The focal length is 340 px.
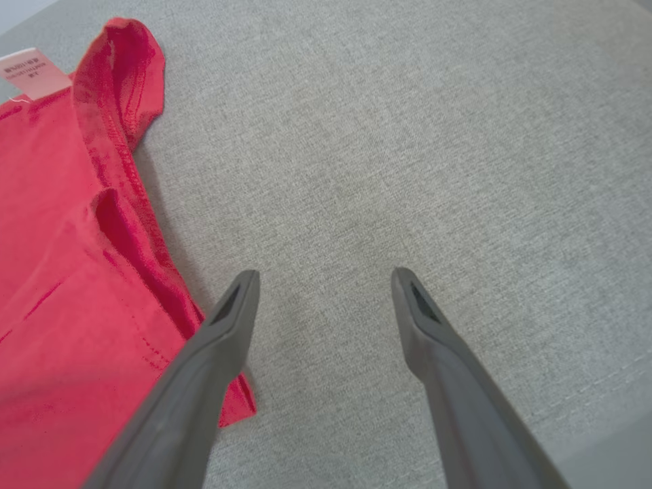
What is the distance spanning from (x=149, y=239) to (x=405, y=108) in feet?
0.424

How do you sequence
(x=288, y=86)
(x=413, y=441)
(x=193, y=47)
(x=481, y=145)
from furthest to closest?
(x=193, y=47) → (x=288, y=86) → (x=481, y=145) → (x=413, y=441)

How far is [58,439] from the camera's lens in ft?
0.430

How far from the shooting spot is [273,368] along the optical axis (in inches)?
5.16

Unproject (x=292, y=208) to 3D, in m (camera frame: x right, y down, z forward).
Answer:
(-0.015, -0.016, 0.149)

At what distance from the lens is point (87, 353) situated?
0.129 metres

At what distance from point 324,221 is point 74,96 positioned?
0.145 metres

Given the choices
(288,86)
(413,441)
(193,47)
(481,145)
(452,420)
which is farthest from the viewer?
(193,47)

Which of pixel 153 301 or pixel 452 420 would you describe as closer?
pixel 452 420

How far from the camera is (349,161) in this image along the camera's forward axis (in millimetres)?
152

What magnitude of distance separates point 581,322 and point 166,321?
0.502 ft

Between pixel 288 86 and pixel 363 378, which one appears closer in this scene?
pixel 363 378

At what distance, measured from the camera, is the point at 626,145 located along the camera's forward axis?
0.136 m

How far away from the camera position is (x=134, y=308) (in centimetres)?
12.8

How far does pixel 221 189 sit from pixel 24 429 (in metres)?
0.129

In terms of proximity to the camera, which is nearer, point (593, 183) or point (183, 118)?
point (593, 183)

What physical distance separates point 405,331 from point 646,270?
4.23 inches

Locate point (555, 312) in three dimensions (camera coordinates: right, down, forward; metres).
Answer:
(0.086, 0.026, 0.121)

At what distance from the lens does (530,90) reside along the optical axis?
0.493 feet

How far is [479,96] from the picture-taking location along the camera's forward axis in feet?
0.501

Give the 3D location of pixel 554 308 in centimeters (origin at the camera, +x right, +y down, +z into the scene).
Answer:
(8.6, 2.4, 12.1)

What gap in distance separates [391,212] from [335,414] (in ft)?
0.270

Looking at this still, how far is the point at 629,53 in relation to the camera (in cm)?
15.2
